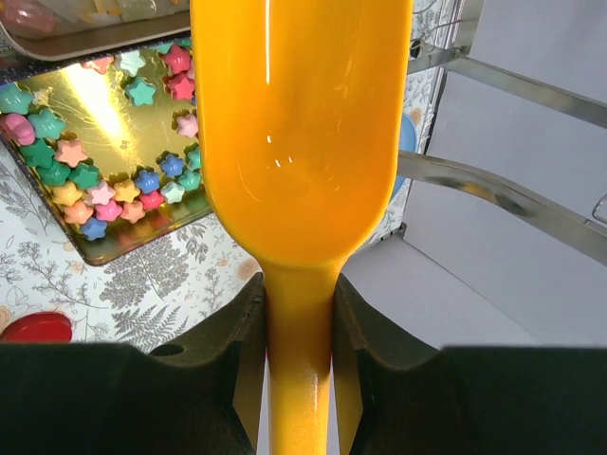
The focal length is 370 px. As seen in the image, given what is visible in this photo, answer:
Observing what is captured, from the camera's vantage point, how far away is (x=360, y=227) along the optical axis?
0.118 meters

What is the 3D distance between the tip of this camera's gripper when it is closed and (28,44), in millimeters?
237

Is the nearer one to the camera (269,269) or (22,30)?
(269,269)

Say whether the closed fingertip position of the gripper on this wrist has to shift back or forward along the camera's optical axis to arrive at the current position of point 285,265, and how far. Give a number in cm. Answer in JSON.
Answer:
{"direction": "back", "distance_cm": 3.6}

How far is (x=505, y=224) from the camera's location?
62.8 centimetres

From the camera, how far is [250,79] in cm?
11.3

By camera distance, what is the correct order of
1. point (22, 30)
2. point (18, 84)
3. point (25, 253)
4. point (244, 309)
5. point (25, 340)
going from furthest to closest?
point (25, 340) > point (25, 253) > point (18, 84) > point (22, 30) > point (244, 309)

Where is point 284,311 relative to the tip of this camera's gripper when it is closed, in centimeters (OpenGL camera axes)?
(-0.5, -0.6, 3.1)

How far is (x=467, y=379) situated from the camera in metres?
0.032

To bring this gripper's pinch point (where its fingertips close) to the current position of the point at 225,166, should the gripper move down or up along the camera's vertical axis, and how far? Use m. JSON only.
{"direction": "up", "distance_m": 0.039}

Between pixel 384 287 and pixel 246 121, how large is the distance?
65.8cm

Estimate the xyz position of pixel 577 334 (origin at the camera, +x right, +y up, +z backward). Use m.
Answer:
(0.438, -0.164, -0.591)

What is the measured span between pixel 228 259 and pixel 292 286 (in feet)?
1.362

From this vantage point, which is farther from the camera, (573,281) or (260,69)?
(573,281)

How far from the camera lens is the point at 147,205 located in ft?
1.220

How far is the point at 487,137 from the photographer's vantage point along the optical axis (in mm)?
610

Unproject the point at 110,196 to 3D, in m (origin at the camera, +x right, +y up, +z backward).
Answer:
(-0.178, 0.032, -0.342)

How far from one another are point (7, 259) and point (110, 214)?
0.319 ft

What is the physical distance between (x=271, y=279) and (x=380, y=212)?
1.59 inches

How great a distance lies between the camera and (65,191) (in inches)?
12.41

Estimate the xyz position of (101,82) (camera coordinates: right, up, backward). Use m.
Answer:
(-0.164, 0.121, -0.299)

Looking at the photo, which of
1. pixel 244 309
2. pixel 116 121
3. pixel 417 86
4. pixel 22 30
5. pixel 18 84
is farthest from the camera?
pixel 417 86

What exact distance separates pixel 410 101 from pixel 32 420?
0.612 m

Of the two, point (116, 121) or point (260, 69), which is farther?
point (116, 121)

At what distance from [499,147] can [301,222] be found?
59.2 centimetres

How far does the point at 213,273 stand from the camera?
517 mm

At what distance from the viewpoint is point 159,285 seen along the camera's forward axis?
18.44 inches
